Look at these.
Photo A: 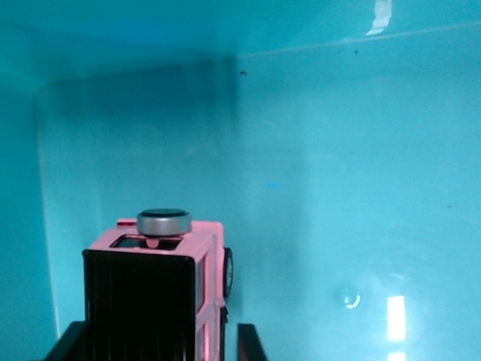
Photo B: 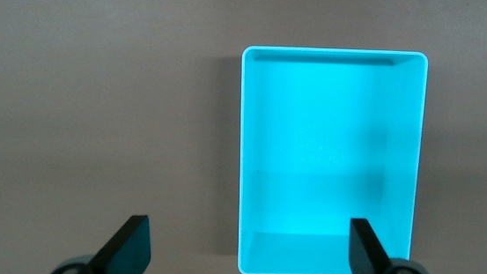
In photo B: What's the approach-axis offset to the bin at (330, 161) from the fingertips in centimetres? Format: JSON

{"answer_cm": 38.8}

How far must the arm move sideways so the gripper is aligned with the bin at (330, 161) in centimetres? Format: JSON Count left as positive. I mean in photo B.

{"left_cm": -10.6}

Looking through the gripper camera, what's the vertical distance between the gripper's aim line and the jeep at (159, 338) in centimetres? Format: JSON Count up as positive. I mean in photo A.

{"up_cm": 1.7}

